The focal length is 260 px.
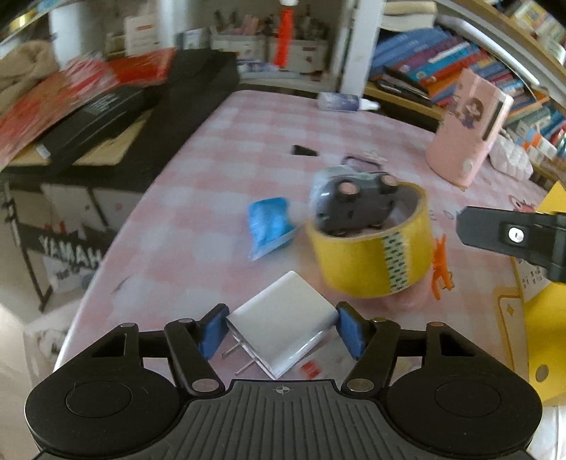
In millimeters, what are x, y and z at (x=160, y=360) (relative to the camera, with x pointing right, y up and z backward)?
(-76, -72, -139)

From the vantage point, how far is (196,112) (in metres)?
0.32

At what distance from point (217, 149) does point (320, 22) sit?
0.50 meters

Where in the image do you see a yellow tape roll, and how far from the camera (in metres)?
[372,254], 0.138 metres

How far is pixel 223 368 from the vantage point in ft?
0.48

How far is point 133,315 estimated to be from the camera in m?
0.16

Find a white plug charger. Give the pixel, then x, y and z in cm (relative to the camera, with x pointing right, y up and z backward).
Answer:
(283, 327), at (0.0, -4.0, -12.5)

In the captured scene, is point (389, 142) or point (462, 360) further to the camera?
point (389, 142)

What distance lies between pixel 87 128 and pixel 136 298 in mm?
232

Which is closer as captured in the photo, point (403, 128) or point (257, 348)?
point (257, 348)

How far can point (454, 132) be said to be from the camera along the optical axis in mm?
281

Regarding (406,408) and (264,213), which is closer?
(406,408)

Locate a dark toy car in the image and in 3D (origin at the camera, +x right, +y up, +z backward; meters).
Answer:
[357,206], at (0.044, 0.023, -0.152)

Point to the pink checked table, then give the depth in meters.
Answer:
(198, 199), 0.237 meters

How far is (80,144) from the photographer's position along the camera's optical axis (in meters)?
0.23

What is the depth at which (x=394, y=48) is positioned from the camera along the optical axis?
40.0 centimetres

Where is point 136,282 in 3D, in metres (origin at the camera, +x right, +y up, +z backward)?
(-0.111, -0.029, -0.176)

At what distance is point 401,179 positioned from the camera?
0.990ft

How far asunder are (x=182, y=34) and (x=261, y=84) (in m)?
0.25

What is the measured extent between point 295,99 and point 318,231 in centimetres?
36.9

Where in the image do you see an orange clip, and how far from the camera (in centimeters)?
(440, 269), 17.4 centimeters

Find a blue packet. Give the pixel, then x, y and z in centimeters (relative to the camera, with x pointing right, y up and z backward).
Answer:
[269, 222], at (-1.1, 1.7, -20.1)

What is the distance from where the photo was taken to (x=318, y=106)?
418 mm
